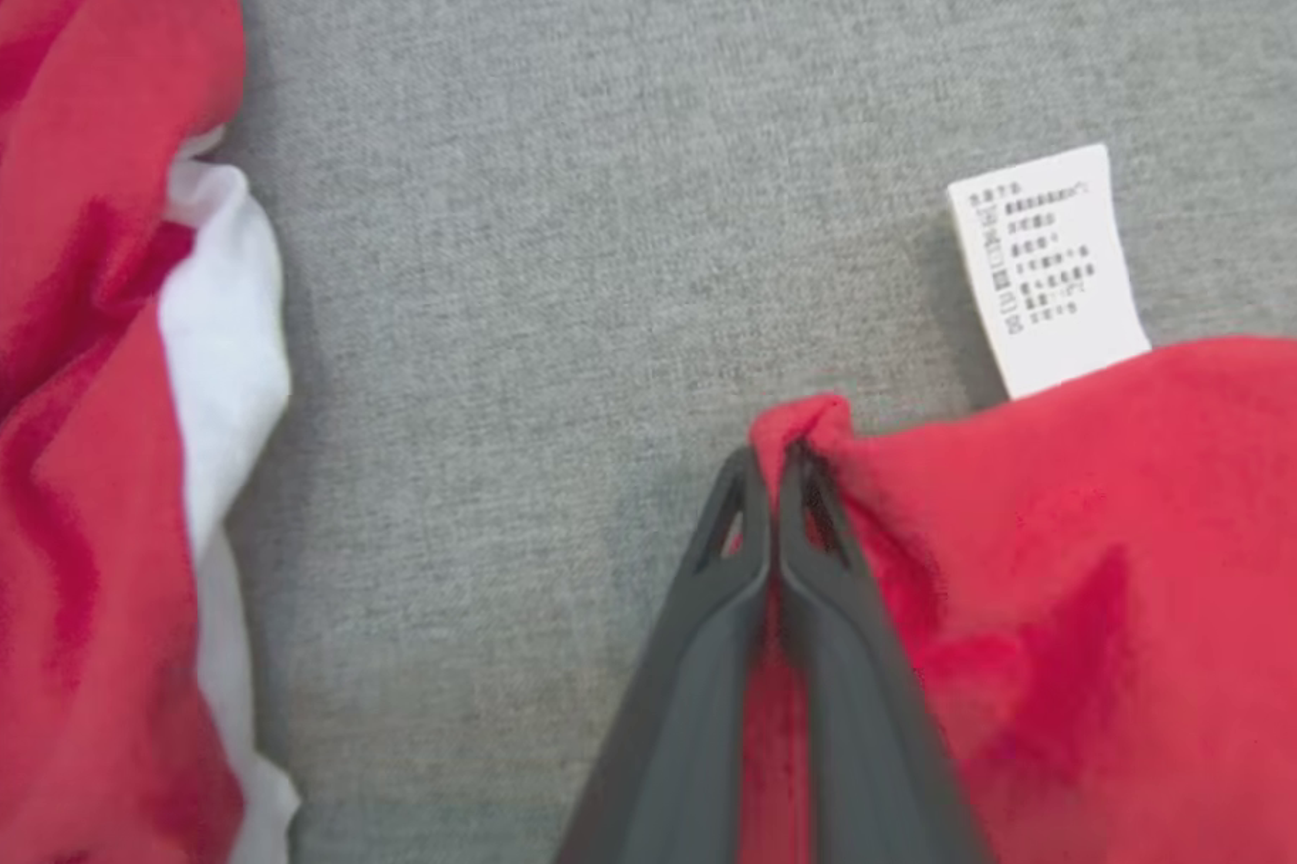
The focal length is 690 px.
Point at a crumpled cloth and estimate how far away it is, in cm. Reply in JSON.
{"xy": [19, 438], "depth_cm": 9.6}
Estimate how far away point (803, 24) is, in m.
0.122
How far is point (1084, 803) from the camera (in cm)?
10.3
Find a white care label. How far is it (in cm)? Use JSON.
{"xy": [1057, 266], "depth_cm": 10.9}
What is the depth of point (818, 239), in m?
0.116
